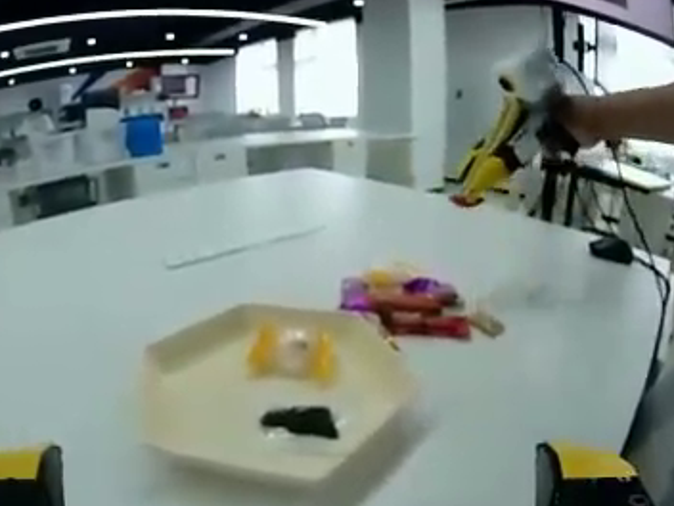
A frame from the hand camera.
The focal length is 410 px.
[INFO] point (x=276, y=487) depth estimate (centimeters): 22.1
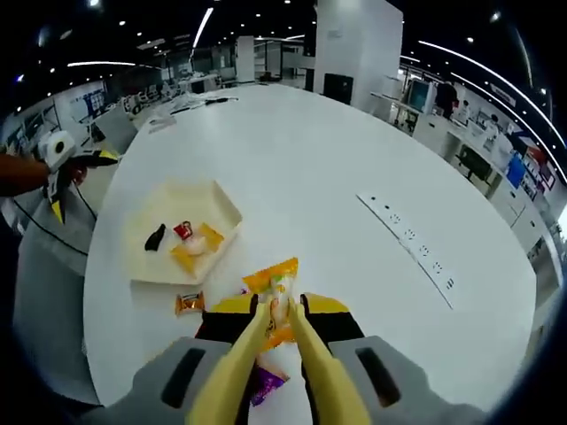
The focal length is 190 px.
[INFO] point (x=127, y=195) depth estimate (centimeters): 35.0
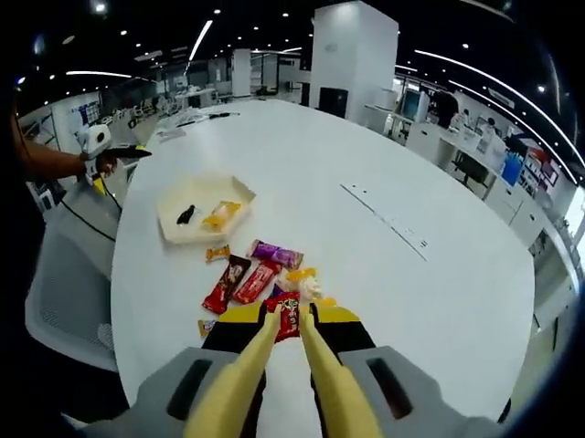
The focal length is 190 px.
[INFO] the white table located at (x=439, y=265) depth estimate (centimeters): 30.3
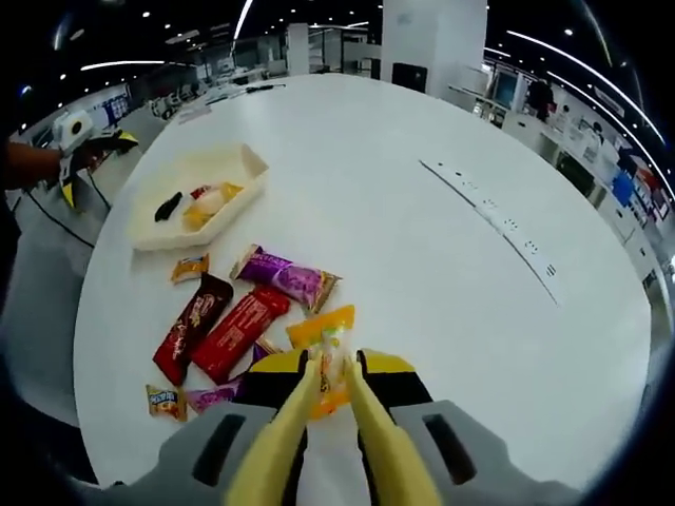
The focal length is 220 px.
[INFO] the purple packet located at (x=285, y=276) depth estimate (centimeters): 16.6
